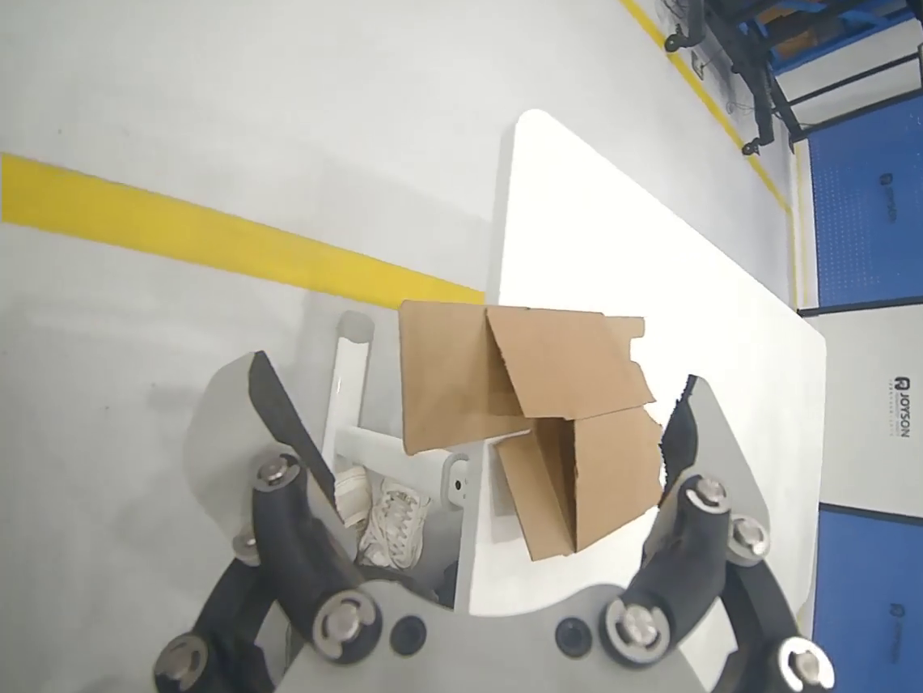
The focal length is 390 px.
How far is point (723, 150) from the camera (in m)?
2.116
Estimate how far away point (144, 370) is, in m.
0.583
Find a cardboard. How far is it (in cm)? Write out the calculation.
Pixel: (483, 372)
Endpoints: (526, 541), (531, 309)
Span in the image = √((531 - 526)² + (541 - 309)²) = 232 px
Real span ≈ 13.8 cm
Depth = focal length × real span / span in the image = 390 × 13.8 / 232 = 23.2 cm
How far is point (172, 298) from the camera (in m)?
0.609
